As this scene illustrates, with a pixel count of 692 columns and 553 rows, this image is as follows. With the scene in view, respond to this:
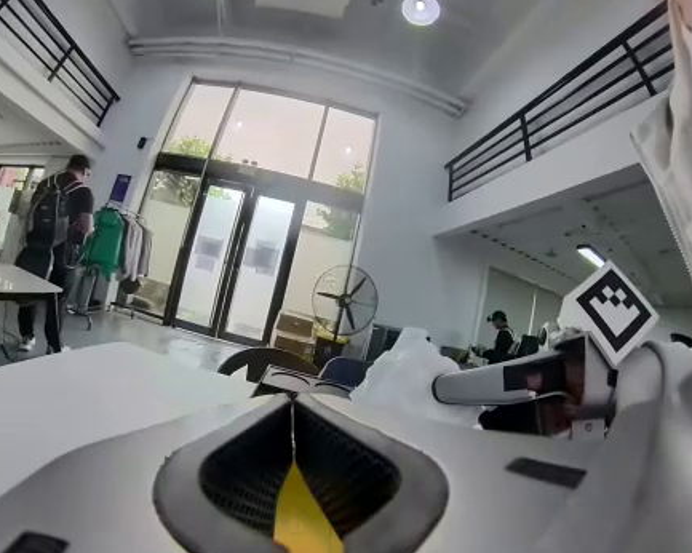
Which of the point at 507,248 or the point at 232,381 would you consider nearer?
the point at 232,381

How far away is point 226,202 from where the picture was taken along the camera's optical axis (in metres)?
3.22

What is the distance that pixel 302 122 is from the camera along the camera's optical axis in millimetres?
3634

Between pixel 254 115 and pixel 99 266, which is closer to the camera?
pixel 99 266

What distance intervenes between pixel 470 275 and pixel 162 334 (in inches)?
183.60

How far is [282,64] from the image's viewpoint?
3.24 metres

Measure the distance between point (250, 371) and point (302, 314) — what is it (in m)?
2.34

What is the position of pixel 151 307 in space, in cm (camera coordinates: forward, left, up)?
(286.5, 289.0, -48.4)

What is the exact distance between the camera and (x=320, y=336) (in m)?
3.05

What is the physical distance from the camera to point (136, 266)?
230.6 cm

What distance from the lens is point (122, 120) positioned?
247.9 centimetres

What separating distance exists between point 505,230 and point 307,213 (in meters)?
3.04

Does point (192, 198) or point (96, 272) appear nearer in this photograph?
point (96, 272)

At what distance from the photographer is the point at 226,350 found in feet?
9.09

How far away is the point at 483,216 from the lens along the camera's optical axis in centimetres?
280.4

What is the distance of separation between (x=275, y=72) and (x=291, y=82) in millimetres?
322

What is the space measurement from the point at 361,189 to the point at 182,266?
3004 mm

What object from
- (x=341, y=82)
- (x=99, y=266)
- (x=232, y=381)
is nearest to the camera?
(x=232, y=381)

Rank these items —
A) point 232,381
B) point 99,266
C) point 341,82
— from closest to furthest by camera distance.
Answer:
1. point 232,381
2. point 99,266
3. point 341,82

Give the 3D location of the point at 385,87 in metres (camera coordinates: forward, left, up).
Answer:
(3.567, -0.811, 3.192)

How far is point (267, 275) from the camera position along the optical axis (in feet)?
11.00

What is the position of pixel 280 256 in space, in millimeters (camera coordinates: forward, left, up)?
(3413, 947, 295)

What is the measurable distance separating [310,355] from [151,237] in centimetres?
265.2
